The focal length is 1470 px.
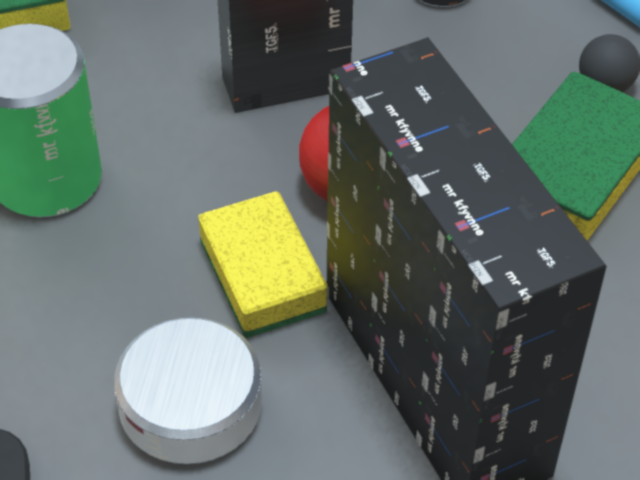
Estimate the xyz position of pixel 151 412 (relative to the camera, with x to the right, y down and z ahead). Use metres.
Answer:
(-0.095, 0.098, 0.833)

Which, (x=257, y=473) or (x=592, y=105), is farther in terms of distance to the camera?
(x=592, y=105)

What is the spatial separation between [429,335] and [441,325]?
0.024 metres

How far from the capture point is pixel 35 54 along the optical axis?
35.84 inches

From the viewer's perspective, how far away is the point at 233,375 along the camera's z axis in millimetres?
850

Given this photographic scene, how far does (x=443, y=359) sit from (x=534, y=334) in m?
0.073

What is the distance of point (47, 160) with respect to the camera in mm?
925

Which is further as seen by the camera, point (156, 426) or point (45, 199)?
point (45, 199)

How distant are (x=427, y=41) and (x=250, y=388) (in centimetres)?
22.2

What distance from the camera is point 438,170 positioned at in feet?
2.407

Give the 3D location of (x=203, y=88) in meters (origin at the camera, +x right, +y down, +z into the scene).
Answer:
(-0.083, -0.108, 1.048)

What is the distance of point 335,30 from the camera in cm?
99.8

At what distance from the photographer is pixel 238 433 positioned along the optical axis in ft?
2.775

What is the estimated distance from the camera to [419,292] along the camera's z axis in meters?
0.770

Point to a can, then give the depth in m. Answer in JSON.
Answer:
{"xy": [45, 123], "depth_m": 0.901}

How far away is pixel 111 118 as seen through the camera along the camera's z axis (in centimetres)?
102.8

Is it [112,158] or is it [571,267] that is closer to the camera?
[571,267]

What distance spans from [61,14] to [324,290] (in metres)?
0.320
